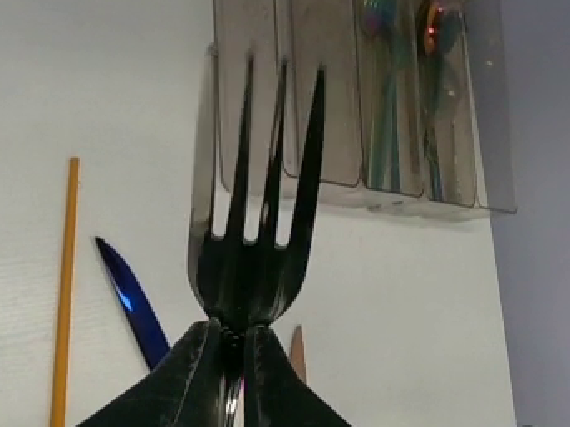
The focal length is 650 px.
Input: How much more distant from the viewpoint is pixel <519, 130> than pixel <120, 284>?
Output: Roughly 14.4 inches
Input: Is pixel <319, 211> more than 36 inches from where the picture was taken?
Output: No
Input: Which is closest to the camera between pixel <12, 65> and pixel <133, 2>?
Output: Pixel <12, 65>
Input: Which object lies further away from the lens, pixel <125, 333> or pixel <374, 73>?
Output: Pixel <374, 73>
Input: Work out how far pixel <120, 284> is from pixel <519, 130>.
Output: Roughly 20.7 inches
